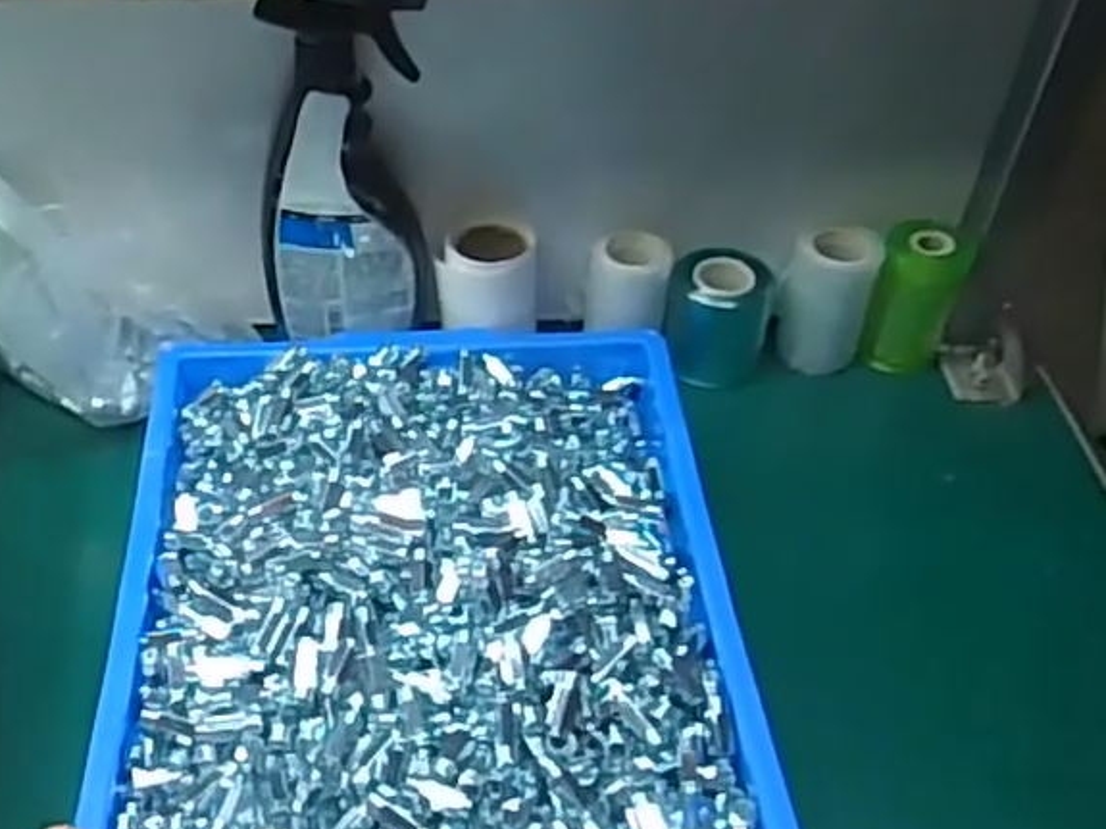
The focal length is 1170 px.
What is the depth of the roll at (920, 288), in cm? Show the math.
Opposite edges: (932, 221), (894, 374)
Real size ≈ 9.4 cm
Size in the image = √((932 − 894)² + (374 − 221)²) = 158 px
Distance = focal length × real size / size in the image = 1170 × 9.4 / 158 = 69.6 cm
